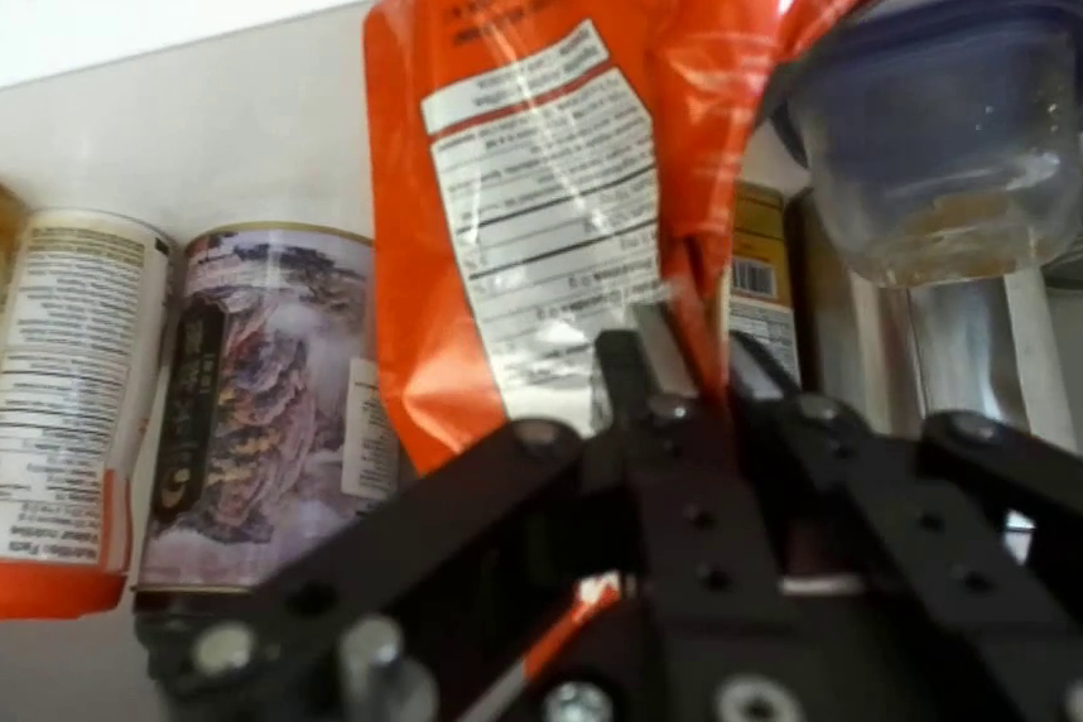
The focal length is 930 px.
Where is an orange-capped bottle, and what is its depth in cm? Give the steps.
Location: (61, 408)
Endpoints: (23, 618), (94, 213)
Span in the image = √((94 − 23)² + (618 − 213)²) = 411 px
True span ≈ 14.2 cm
Distance from the camera = focal length × true span ÷ span in the image = 930 × 14.2 ÷ 411 = 32.1 cm
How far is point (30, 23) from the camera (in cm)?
27.7
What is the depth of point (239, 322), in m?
0.35
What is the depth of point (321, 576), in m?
0.10
